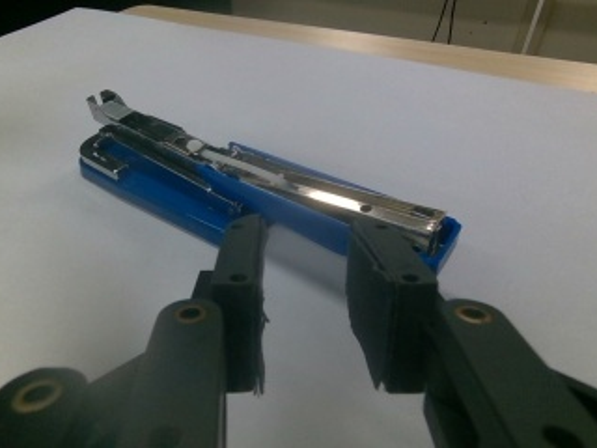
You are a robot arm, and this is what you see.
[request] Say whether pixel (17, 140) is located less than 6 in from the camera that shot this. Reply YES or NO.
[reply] NO
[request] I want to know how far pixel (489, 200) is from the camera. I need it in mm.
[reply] 207 mm
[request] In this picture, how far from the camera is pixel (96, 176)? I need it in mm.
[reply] 224 mm
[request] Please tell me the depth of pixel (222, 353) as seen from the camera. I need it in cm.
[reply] 6.4 cm
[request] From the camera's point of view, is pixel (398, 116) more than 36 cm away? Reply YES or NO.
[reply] NO
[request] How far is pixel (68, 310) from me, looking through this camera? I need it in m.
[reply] 0.168 m
